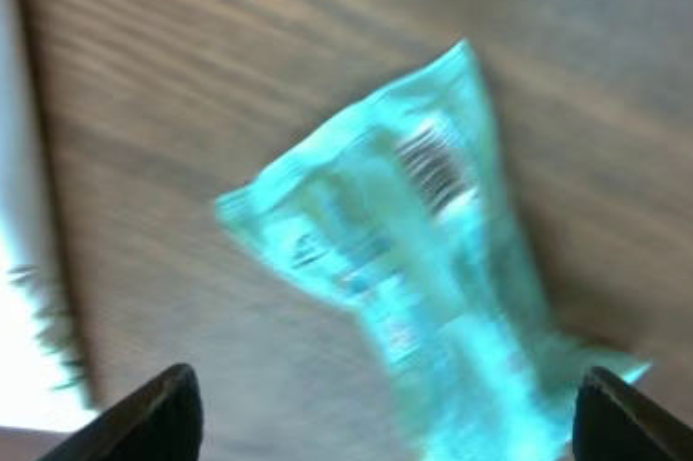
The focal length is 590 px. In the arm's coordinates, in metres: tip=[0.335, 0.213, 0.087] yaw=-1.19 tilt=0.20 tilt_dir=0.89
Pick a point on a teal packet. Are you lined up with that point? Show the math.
Teal packet: pixel (376, 217)
Where the gripper would land: (413, 233)
Gap right in the picture ≈ -0.010 m
Gap up in the picture ≈ 0.004 m
Picture right, in the arm's axes = (cos(yaw), sin(yaw)) = (cos(-1.19), sin(-1.19)) = (0.372, -0.928)
Picture up, in the arm's axes = (-sin(yaw), cos(yaw)) = (0.928, 0.372)
Move = gap right × picture right + gap up × picture up = -0.010 × (0.372, -0.928) + 0.004 × (0.928, 0.372) = (0.000, 0.011) m
Target = tip + move = (0.335, 0.213) + (0.000, 0.011) = (0.335, 0.224) m
Distance to move = √(0.000² + 0.011²) = 0.011 m
Lined up (within 0.02 m)? 0.011 < 0.02, so yes
